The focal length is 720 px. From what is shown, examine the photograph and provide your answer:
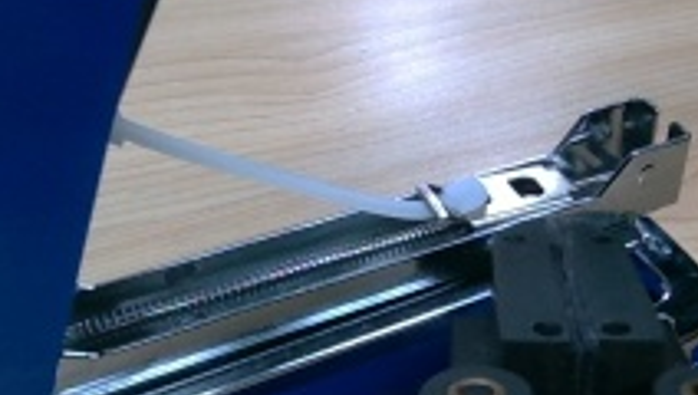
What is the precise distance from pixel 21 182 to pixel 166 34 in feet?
0.654

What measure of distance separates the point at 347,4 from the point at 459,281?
20.7 cm

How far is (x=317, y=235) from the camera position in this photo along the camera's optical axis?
0.099 metres

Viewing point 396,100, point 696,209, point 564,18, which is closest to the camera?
point 696,209

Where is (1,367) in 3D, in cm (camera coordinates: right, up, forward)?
(-3.5, -1.8, 7.9)

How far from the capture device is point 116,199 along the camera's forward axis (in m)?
0.182

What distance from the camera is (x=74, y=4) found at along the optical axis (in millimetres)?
67

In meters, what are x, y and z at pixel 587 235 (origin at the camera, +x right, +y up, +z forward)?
(0.031, -0.005, 0.089)

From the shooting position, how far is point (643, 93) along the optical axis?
8.26 inches

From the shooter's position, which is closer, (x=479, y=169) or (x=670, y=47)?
(x=479, y=169)

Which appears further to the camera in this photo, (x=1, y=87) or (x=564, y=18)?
(x=564, y=18)

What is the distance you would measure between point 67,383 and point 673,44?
8.61 inches

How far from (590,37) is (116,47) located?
0.211 metres

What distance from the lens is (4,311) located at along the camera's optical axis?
85 mm

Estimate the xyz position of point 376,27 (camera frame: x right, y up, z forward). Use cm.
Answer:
(1.1, 6.1, 26.4)

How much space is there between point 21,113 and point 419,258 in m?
0.047

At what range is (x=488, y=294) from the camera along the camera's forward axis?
93 millimetres

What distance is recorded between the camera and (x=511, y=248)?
0.293 feet

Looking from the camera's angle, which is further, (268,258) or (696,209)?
(696,209)

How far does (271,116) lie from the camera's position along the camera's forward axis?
0.212 metres

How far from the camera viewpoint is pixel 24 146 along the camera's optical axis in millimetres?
74

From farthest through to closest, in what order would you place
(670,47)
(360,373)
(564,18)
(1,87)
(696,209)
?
1. (564,18)
2. (670,47)
3. (696,209)
4. (360,373)
5. (1,87)

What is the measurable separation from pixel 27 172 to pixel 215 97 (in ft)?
0.495
